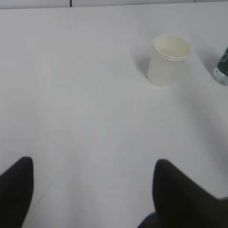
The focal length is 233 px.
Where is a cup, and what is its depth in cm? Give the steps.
Position in the image: (168, 60)
Edge pixels: (153, 53), (180, 69)
Span in pixels = √((180 − 153)² + (69 − 53)²) = 31 px
True span ≈ 5.9 cm
Distance = focal length × true span / span in pixels = 233 × 5.9 / 31 = 44.3 cm
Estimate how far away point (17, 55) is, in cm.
52.0
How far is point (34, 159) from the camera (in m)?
0.363
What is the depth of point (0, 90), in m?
0.450
